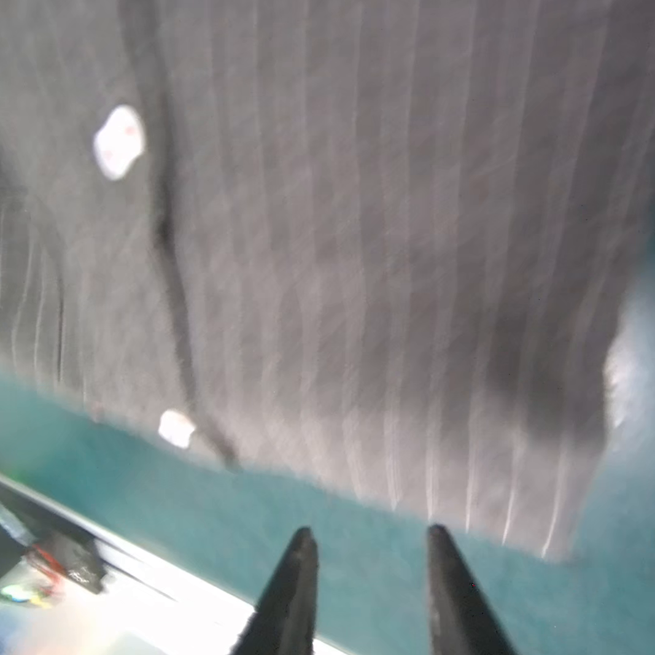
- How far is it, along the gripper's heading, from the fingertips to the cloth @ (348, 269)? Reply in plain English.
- Moving straight along its axis, the tool tip reaches the level of the cloth @ (348, 269) after 4.1 centimeters.
